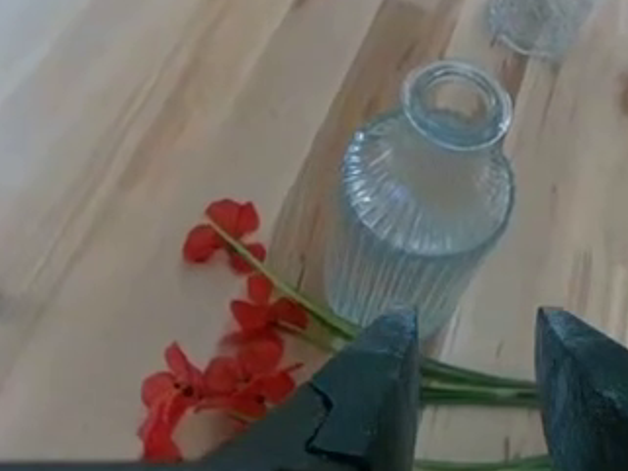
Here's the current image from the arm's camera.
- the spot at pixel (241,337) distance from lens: 265 mm
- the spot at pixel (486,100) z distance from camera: 167 mm
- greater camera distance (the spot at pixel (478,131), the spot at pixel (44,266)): The spot at pixel (44,266)
